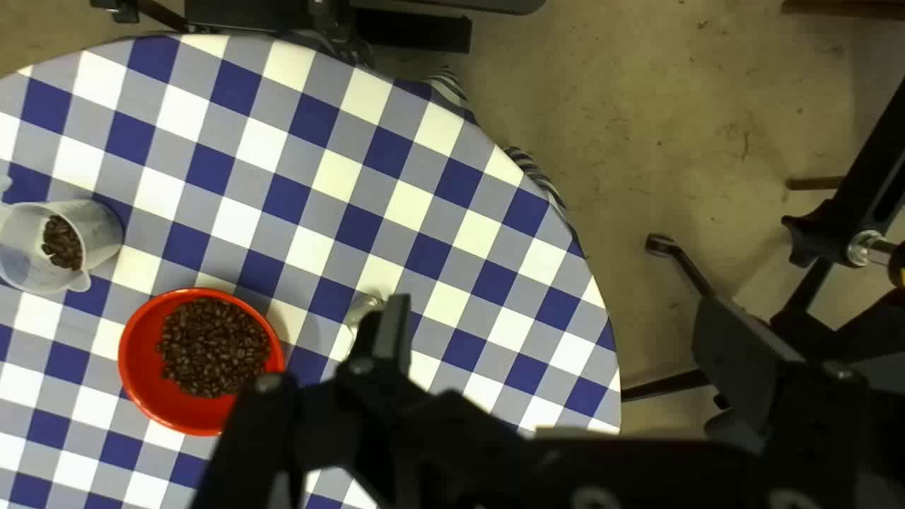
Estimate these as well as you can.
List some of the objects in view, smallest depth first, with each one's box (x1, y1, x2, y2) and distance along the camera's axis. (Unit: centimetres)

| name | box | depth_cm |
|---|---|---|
| clear plastic measuring cup | [0, 199, 123, 294] | 48.4 |
| red bowl | [118, 288, 284, 435] | 53.7 |
| checkered tablecloth | [0, 35, 620, 509] | 53.9 |
| coffee bean | [156, 298, 270, 398] | 56.0 |

